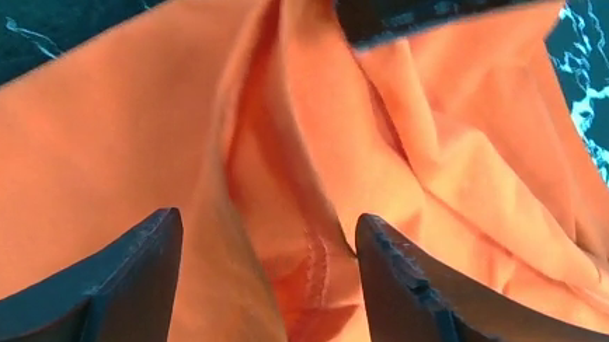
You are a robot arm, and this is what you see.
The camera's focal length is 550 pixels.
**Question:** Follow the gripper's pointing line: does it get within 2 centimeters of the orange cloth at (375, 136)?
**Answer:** no

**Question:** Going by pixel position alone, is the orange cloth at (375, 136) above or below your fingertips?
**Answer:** above

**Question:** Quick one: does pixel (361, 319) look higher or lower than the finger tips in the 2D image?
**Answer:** lower

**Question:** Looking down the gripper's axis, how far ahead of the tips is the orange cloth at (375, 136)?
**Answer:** ~0.032 meters

